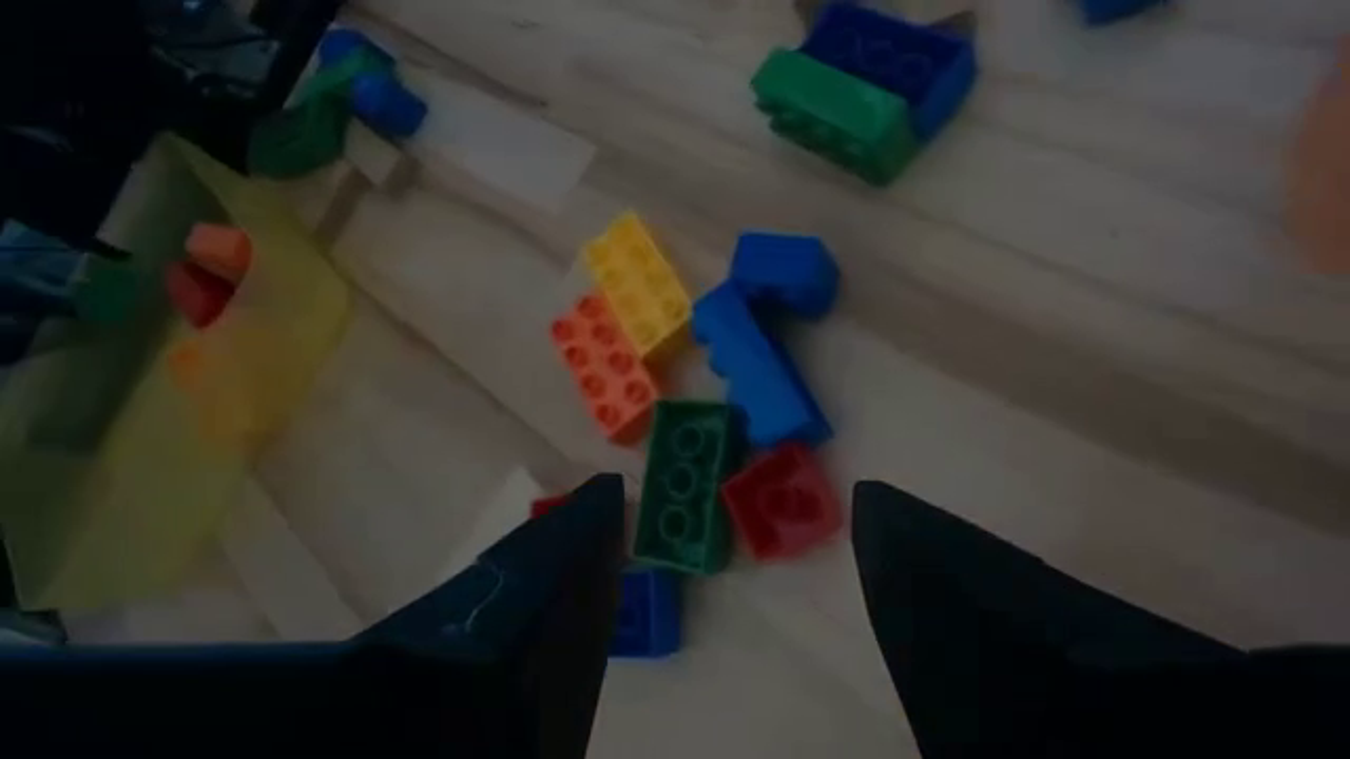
the blue brick @ 747,357 measured width	2.3 cm
the green brick @ 836,114 maximum length	7.0 cm
width of the yellow brick @ 625,262 in scene	3.0 cm
